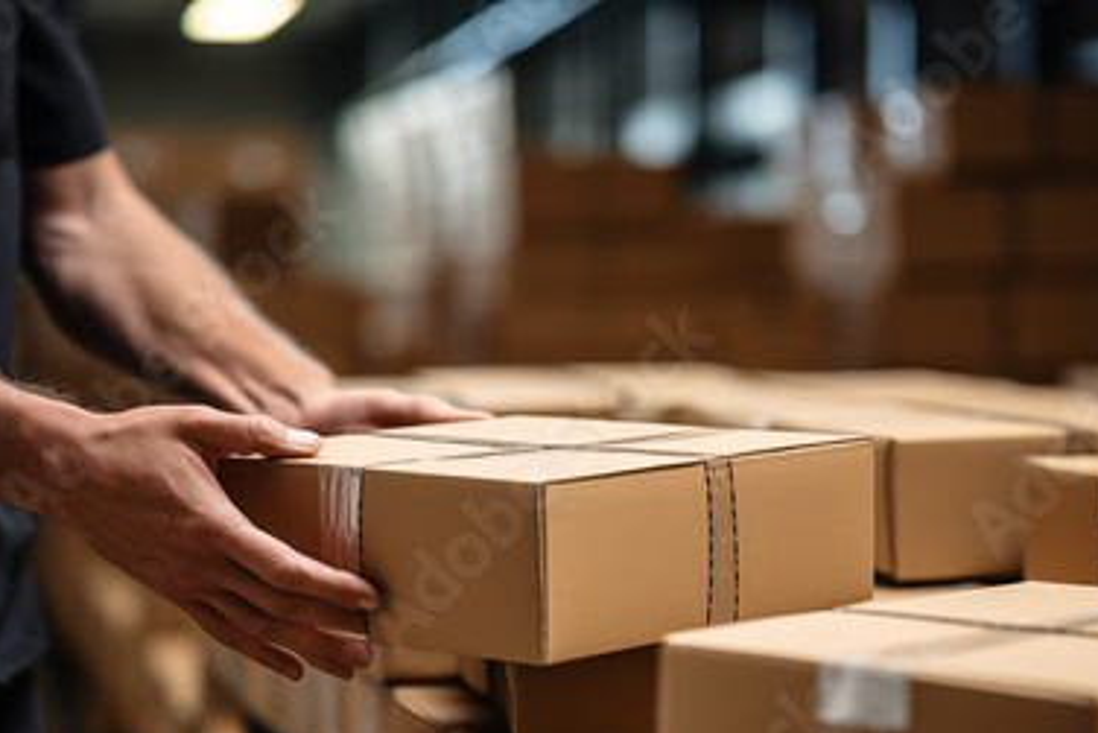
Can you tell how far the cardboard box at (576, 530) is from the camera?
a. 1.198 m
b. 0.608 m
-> a.
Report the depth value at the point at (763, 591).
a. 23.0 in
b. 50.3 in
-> b.
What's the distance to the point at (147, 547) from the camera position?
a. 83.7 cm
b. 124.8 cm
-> b.
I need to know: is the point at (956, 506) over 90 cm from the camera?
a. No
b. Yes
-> b.
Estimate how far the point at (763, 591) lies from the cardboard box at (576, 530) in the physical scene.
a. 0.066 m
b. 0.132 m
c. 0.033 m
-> b.
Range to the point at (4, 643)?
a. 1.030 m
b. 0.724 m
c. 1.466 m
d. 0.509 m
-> c.
